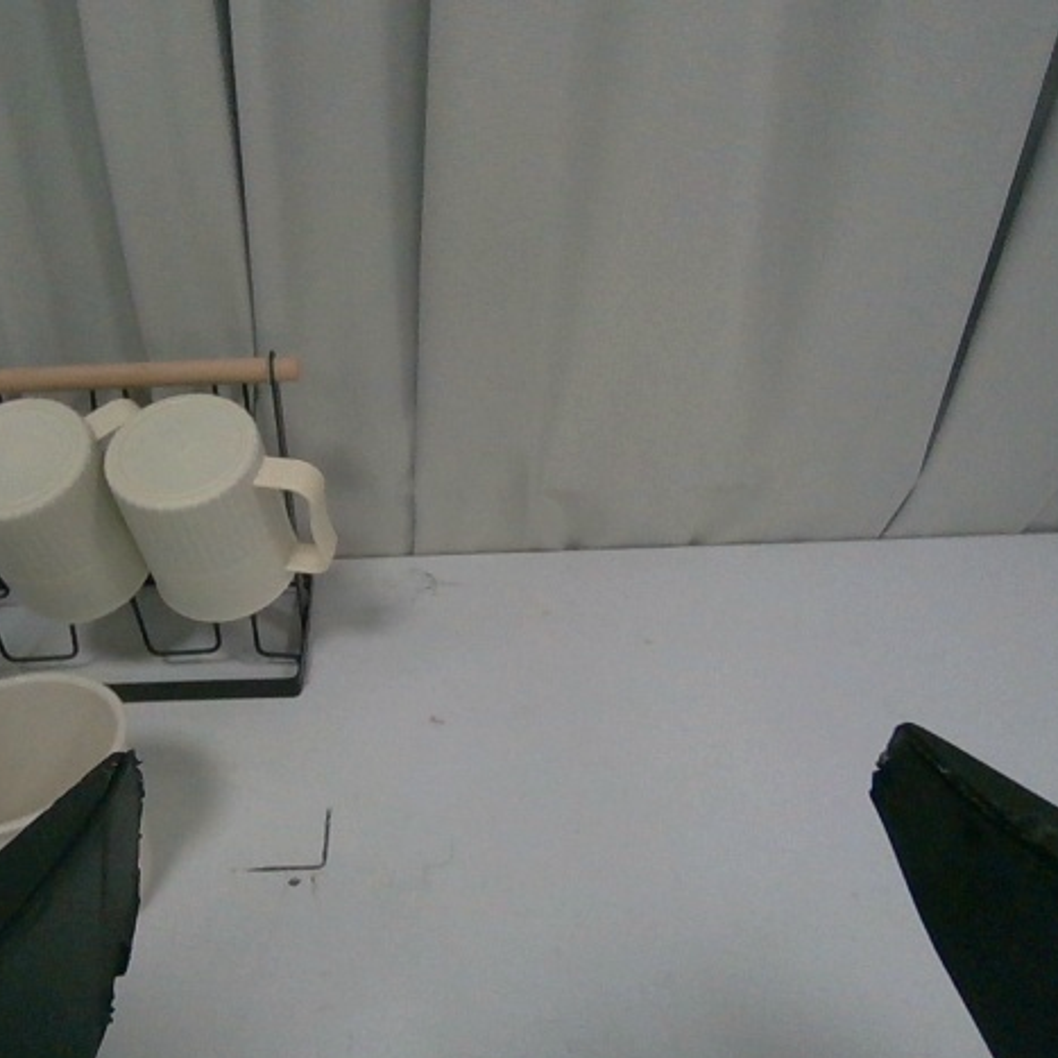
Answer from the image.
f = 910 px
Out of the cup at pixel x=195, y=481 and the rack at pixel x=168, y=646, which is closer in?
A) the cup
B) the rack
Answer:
A)
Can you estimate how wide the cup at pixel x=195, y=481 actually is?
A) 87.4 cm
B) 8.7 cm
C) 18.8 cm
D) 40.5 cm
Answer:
B)
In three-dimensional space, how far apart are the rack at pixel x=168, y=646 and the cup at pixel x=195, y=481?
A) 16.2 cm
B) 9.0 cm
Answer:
A)
